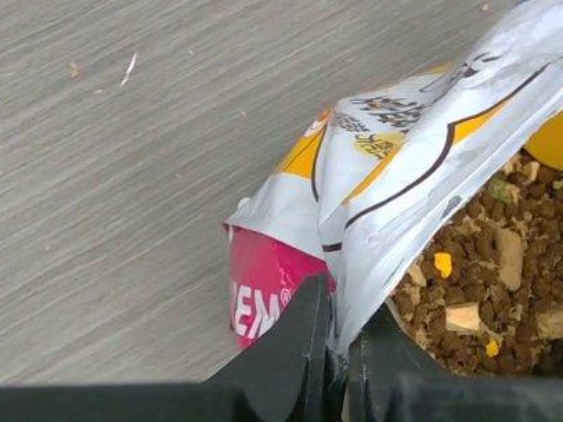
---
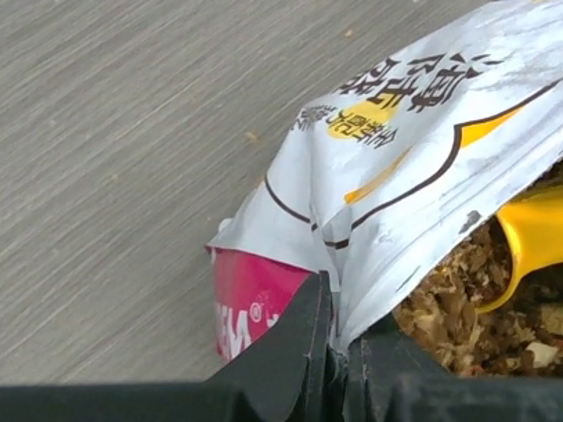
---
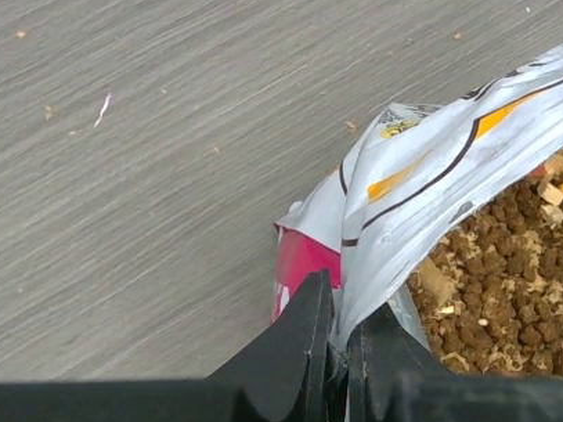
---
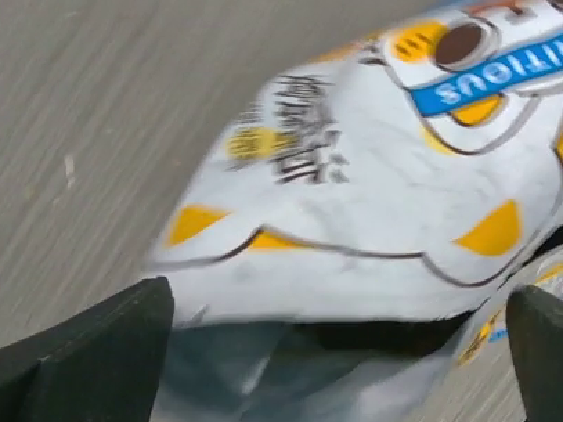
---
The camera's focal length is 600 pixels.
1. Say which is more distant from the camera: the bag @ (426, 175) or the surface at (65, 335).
bag @ (426, 175)
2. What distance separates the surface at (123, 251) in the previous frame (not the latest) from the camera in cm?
39.4
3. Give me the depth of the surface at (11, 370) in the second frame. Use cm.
37.6
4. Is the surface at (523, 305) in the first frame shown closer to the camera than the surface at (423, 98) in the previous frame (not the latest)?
Yep
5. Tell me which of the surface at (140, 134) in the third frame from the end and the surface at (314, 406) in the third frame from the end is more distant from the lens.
surface at (140, 134) in the third frame from the end
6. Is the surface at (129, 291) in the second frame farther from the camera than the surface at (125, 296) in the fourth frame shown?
Yep
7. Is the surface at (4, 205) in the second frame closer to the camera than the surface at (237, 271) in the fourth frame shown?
Nope
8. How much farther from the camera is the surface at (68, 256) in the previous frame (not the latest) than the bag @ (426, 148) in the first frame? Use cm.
28.1
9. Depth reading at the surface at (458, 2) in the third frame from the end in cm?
43.5
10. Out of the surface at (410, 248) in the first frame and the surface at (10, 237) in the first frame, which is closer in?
surface at (410, 248) in the first frame
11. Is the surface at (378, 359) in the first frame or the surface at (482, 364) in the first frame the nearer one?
surface at (378, 359) in the first frame
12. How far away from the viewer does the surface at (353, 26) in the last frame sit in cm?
42.0
